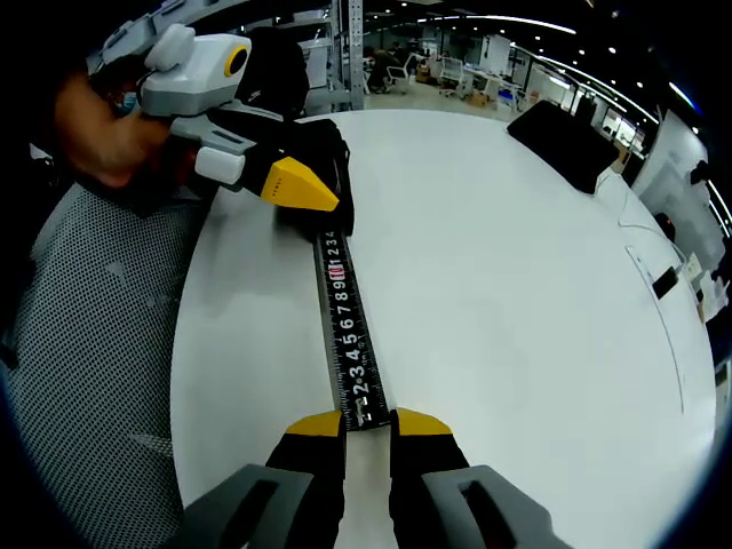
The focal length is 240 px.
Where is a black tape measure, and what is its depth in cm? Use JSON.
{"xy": [349, 349], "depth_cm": 12.9}
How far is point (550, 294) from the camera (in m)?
0.155
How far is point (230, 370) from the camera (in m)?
0.132
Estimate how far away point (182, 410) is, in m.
0.115
